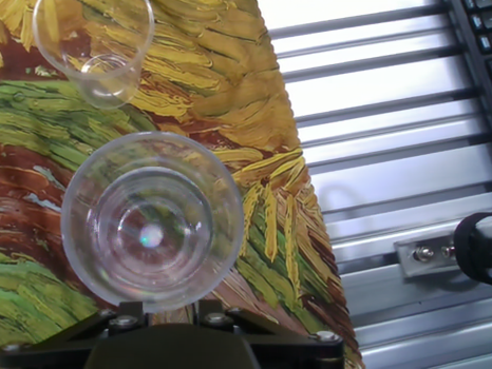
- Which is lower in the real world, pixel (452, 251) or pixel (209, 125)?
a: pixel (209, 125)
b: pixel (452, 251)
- a
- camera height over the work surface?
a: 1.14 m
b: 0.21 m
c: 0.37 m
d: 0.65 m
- c
